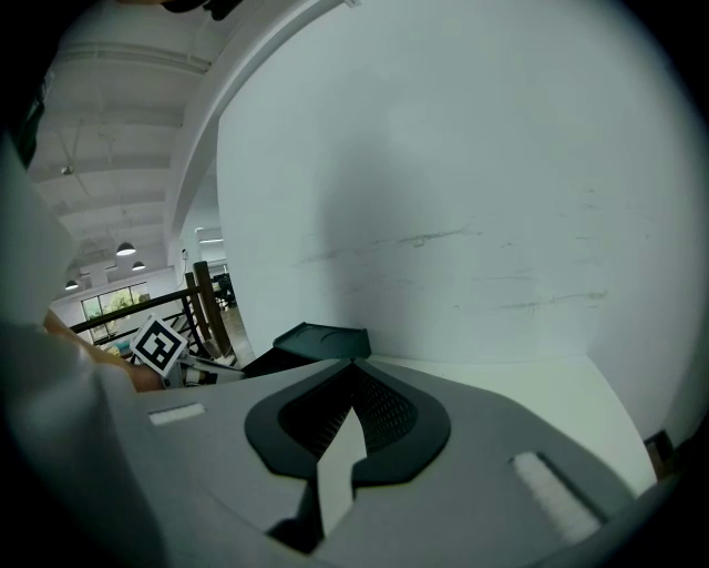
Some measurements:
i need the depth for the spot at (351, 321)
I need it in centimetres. That's 44.5 centimetres.
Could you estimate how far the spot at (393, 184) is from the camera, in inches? Estimated at 12.4 inches.
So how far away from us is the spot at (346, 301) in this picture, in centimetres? Looks like 44.0 centimetres.
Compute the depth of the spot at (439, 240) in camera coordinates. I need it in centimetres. 29.9 centimetres from the camera.
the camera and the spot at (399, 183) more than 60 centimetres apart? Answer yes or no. no
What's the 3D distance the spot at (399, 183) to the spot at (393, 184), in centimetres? About 1.2 centimetres.
